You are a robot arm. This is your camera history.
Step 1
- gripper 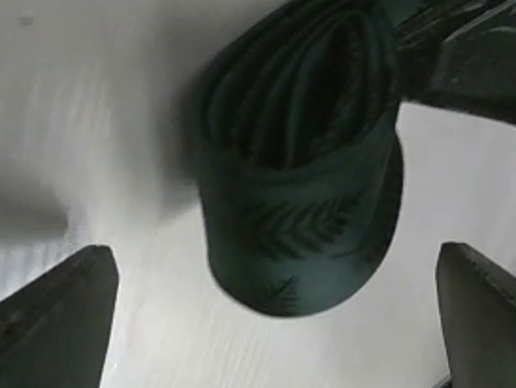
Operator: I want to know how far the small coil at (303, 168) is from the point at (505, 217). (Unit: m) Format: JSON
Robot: {"estimate_m": 0.288}
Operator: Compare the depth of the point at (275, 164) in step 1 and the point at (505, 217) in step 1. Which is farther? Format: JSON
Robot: {"estimate": "point at (505, 217) in step 1"}
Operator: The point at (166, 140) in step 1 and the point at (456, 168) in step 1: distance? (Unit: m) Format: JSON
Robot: {"estimate_m": 0.178}
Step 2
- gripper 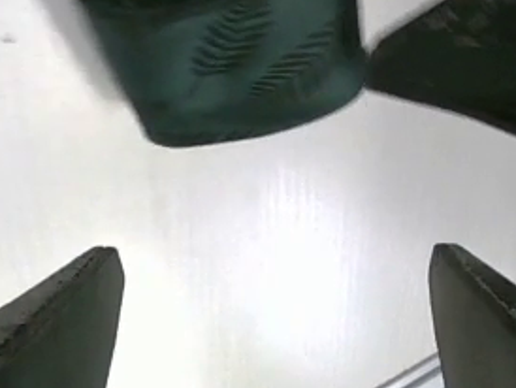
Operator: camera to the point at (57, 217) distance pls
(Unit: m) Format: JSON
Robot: {"estimate_m": 0.249}
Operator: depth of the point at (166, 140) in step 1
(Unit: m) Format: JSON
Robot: {"estimate_m": 0.151}
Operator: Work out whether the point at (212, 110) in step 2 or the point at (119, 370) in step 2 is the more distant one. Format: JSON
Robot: {"estimate": "point at (119, 370) in step 2"}
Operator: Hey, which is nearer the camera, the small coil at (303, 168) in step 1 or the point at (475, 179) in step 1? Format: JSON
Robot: {"estimate": "small coil at (303, 168) in step 1"}
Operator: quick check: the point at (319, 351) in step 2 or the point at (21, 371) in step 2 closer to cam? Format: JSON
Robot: {"estimate": "point at (21, 371) in step 2"}
